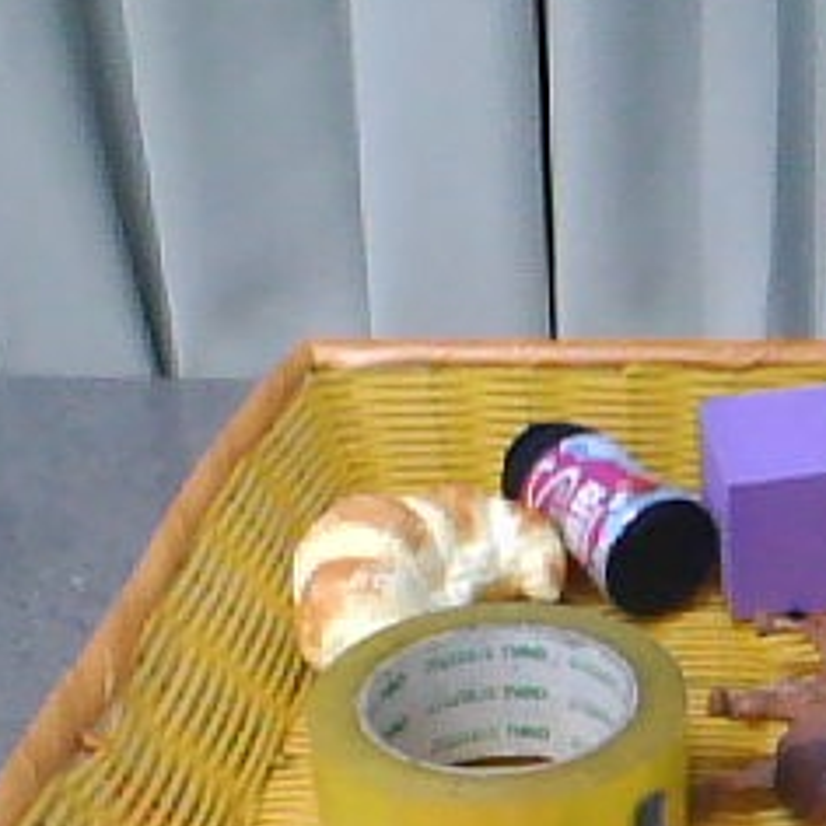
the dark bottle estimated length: 90 mm
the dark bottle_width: 38 mm
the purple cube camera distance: 580 mm
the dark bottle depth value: 595 mm
